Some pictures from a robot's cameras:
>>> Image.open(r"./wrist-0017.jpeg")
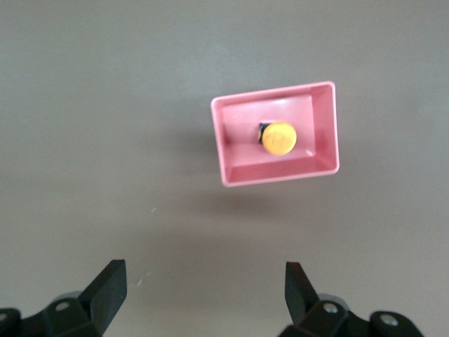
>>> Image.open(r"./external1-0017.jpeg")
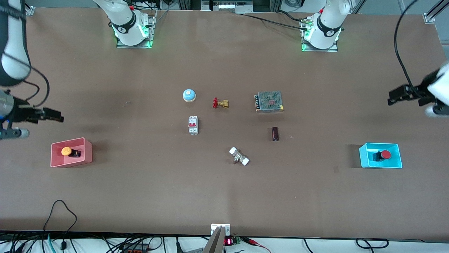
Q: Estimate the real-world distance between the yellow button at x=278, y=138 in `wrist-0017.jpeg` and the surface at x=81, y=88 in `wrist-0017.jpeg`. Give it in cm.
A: about 29.2 centimetres
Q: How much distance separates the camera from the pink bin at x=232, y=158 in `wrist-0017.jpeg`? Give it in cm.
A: about 40.2 centimetres
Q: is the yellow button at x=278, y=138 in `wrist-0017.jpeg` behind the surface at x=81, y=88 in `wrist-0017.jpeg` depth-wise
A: nope
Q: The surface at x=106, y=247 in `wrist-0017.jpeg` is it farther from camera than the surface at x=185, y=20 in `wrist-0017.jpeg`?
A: yep
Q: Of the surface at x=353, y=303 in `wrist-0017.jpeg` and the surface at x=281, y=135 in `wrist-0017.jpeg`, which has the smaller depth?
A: the surface at x=281, y=135 in `wrist-0017.jpeg`
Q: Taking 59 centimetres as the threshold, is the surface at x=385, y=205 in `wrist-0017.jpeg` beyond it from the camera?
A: nope
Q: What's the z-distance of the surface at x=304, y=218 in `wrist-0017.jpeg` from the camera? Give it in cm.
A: about 42.2 centimetres
